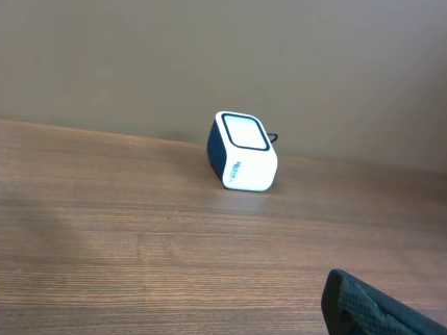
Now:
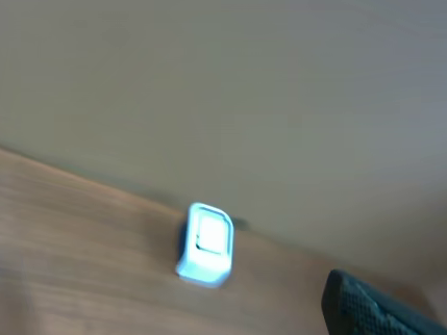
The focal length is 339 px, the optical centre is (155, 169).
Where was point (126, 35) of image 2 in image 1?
out of view
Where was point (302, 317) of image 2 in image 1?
[377, 208]
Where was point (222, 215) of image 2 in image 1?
[251, 118]
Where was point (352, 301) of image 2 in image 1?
on the gripper
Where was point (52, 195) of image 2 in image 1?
[58, 143]
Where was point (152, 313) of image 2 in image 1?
[210, 220]
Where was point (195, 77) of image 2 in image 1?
out of view
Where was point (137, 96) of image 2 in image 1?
[121, 10]
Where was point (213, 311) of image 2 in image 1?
[278, 212]
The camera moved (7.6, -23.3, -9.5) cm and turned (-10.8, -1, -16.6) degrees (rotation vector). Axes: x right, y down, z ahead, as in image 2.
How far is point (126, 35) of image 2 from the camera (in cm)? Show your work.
Match in image 1: out of view, so can't triangulate
Estimated depth ≈ 51.5 cm
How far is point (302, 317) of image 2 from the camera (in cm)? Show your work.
Match in image 1: (377, 208)
Lens distortion: small
Corrected for the turn = (377, 208) rotated by (10.8, 1, 16.6) degrees = (369, 207)
Disparity in y = 207 - 317 = -110 px
Pixels from centre = 207 - 169 = 38 px
Depth = (focal length × move down - pixels from centre × move ahead) / disparity = (339 × (-23.3) - 38 × (-9.5)) / (-110) = (-7898.7 - (-361)) / (-110) = -7537.7 / (-110) = 68.5 cm
